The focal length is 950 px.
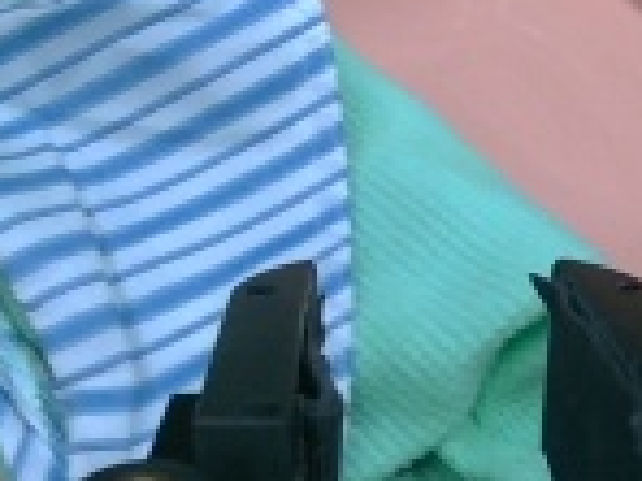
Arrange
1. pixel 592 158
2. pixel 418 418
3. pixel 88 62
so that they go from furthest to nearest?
pixel 592 158
pixel 88 62
pixel 418 418

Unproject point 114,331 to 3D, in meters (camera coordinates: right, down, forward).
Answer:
(-0.038, 0.017, 0.174)

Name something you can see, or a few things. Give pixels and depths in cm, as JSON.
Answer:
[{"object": "green cloth", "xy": [435, 383], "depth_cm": 17.5}]

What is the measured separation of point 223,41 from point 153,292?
0.054 meters

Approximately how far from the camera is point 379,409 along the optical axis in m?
0.179

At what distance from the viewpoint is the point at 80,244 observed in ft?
0.590

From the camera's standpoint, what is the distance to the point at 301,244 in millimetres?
194

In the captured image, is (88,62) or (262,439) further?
(88,62)

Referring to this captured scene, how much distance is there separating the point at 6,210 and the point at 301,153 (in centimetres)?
6.1

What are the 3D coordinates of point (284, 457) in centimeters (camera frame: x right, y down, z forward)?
(-0.3, 1.6, 7.0)

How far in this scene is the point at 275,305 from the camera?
9.1cm

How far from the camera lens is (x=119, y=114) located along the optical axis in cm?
19.9

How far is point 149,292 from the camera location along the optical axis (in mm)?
186

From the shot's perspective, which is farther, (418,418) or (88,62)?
(88,62)

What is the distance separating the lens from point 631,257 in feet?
0.729

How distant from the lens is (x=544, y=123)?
0.795ft

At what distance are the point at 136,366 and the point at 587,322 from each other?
108 mm
